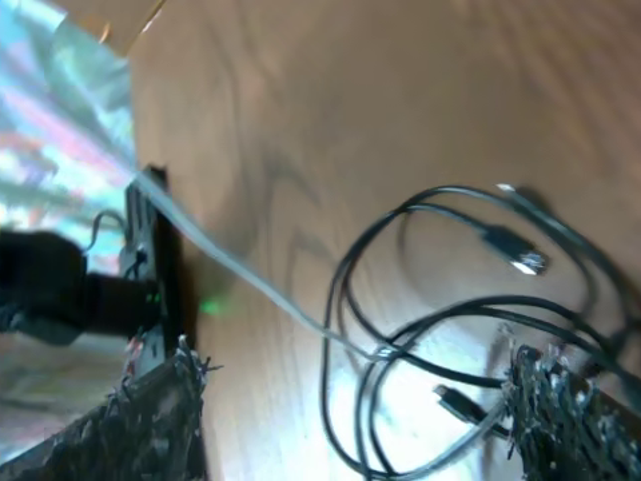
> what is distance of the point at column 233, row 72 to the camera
54.0 centimetres.
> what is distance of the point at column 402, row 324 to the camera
30.2 centimetres.
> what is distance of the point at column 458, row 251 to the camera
28.9 centimetres.
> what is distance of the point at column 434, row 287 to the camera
29.3 centimetres.
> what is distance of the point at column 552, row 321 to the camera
24.1 centimetres.
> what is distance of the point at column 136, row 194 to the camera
56.7 centimetres.
